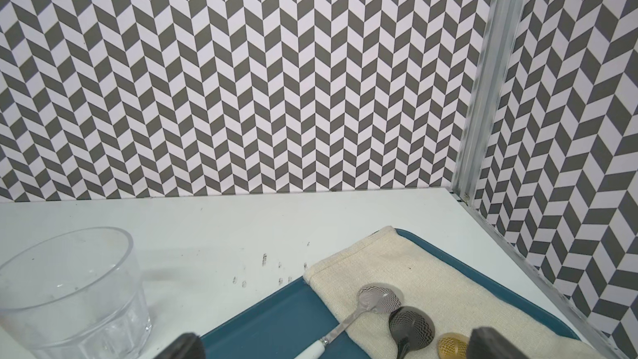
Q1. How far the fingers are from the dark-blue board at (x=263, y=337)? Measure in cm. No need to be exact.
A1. 18

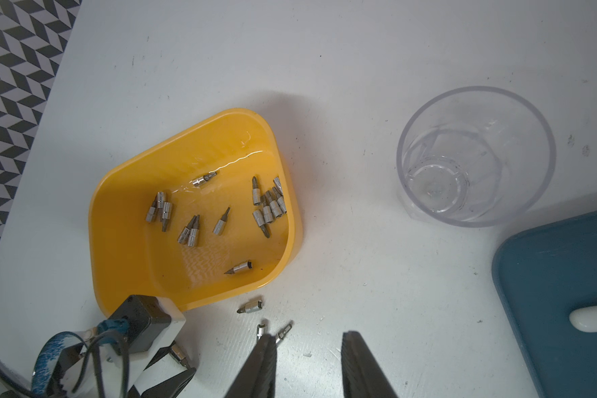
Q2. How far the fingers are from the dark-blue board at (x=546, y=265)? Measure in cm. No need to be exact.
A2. 23

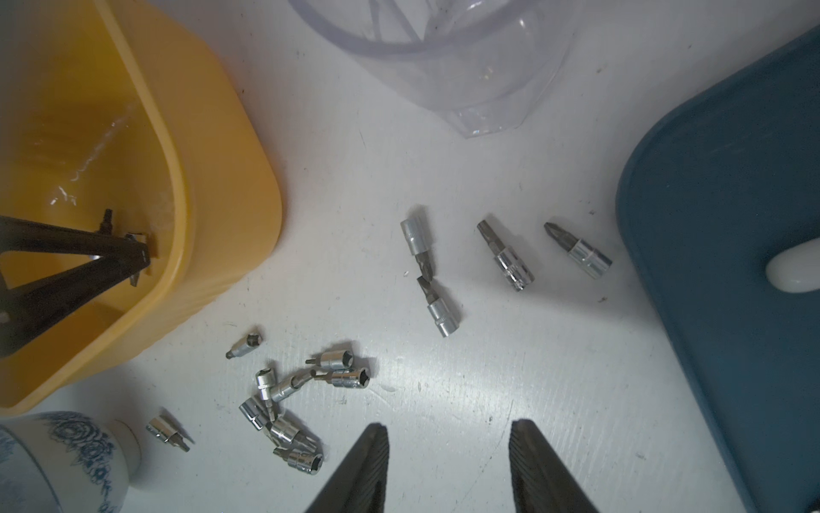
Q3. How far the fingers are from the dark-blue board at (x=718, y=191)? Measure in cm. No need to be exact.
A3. 15

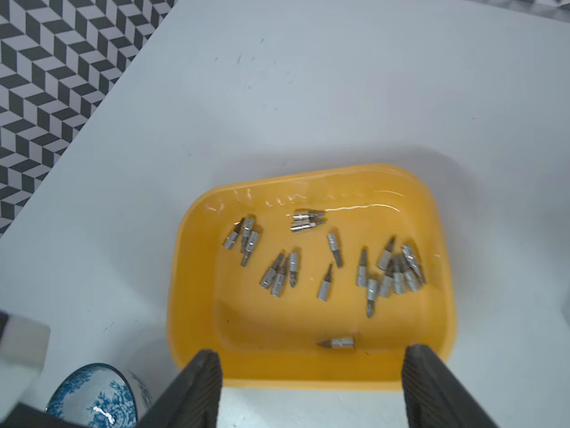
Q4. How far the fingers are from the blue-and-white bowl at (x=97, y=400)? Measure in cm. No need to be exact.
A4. 32

